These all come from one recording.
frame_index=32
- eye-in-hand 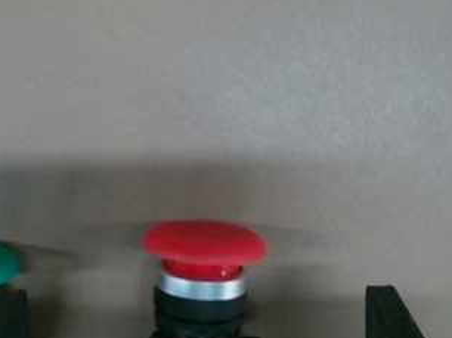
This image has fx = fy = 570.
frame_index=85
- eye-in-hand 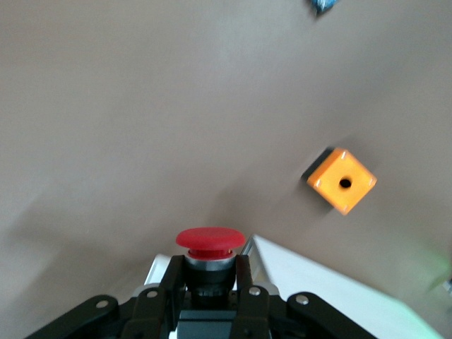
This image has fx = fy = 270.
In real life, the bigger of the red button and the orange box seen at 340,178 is the orange box.
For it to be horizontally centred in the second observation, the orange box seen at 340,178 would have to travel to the left.
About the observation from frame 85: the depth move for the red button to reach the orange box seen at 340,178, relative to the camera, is farther
